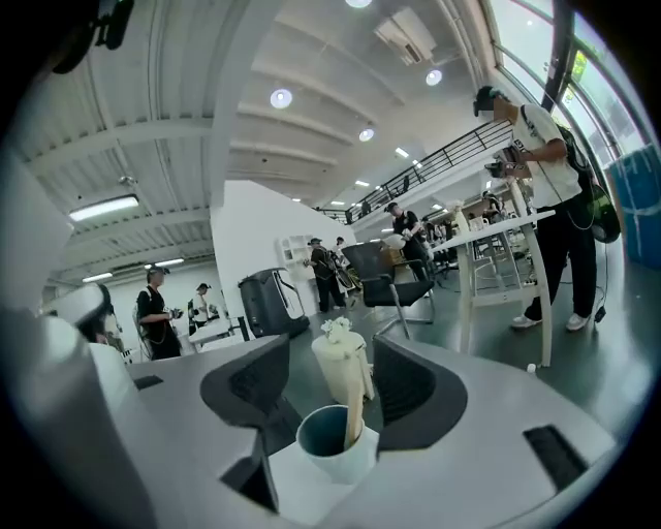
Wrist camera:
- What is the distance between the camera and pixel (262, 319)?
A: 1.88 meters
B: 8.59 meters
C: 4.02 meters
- A: 1.88 meters
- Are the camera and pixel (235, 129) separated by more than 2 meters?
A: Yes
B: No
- A: Yes
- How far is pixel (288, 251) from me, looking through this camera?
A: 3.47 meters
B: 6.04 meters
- A: 3.47 meters
